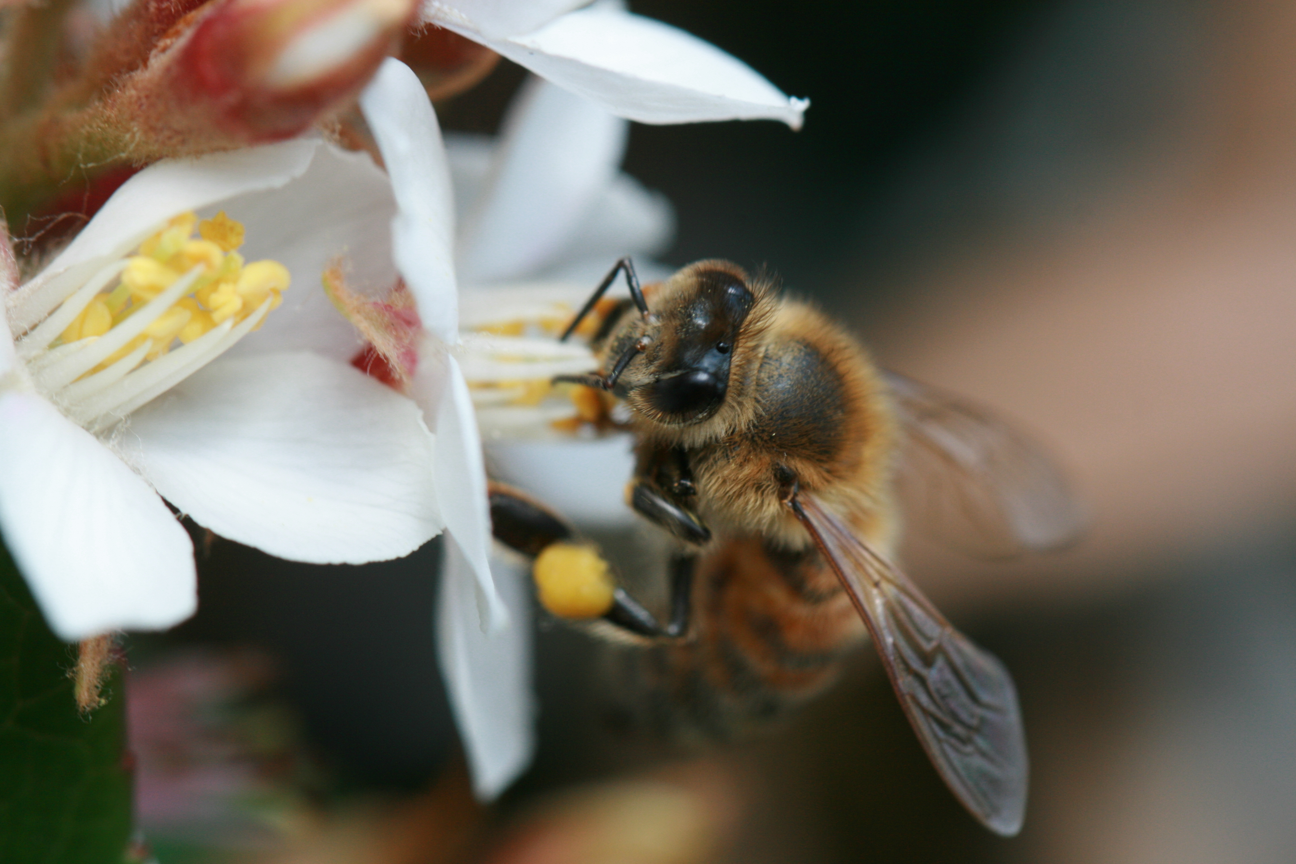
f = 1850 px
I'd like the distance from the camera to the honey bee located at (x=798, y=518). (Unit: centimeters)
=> Somewhere near 4.9 centimeters.
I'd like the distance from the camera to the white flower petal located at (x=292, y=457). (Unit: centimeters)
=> Somewhere near 4.1 centimeters.
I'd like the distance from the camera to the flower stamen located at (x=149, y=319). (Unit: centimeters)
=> Somewhere near 4.0 centimeters.
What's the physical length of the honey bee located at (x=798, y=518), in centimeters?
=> Around 1.7 centimeters long.
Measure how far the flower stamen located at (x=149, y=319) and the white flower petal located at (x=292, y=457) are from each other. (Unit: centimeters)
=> 0.4 centimeters or so.
